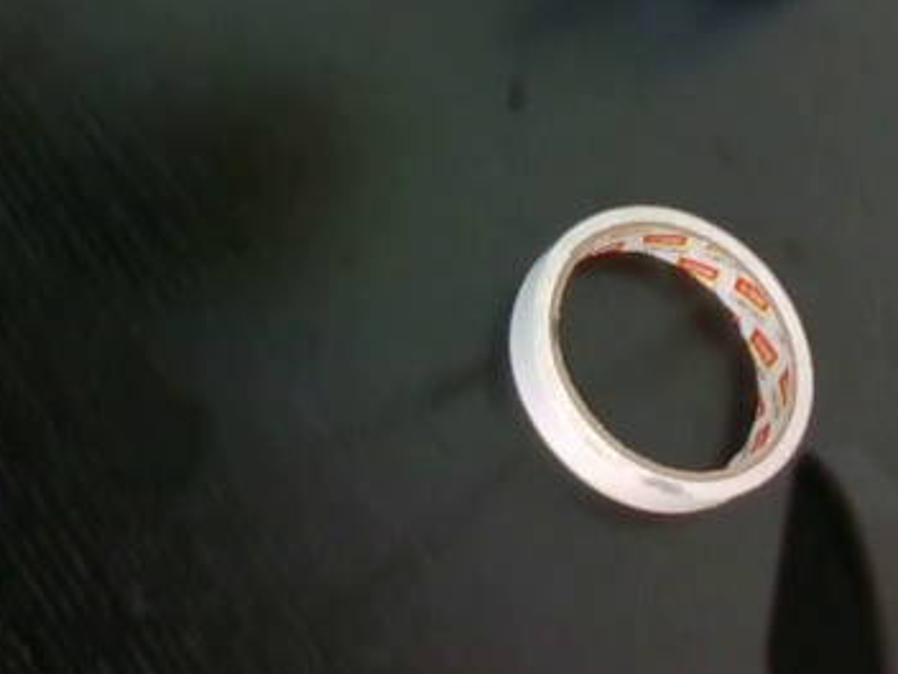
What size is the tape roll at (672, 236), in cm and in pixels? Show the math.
Physical size ≈ 9.0 cm
Edges: (590, 218), (730, 499)
Size in pixels = √((730 - 590)² + (499 - 218)²) = 314 px
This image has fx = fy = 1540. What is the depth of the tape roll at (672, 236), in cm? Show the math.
Distance = focal length · physical size / size in pixels = 1540 · 9.0 / 314 = 44.1 cm
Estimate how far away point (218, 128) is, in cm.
46.9
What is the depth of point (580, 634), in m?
0.43
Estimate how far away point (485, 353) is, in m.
0.46
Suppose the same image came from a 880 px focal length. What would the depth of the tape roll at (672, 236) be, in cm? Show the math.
Distance = focal length · physical size / size in pixels = 880 · 9.0 / 314 = 25.2 cm
